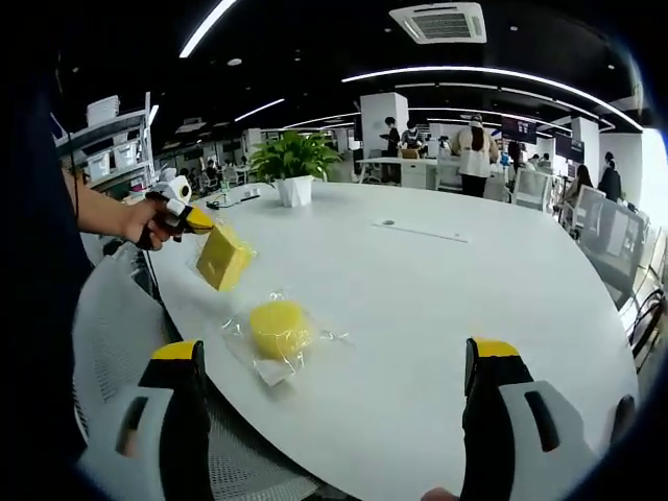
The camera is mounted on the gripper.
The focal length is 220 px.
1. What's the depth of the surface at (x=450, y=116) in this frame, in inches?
About 201.9in from the camera.
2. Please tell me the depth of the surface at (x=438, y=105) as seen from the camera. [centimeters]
I'd say 488.6cm.
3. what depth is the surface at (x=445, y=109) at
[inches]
Close to 191.3in.
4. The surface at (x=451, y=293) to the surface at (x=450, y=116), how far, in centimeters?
Straight line: 704.1cm.
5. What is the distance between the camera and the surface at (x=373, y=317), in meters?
About 0.309m.
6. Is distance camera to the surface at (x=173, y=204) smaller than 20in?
yes
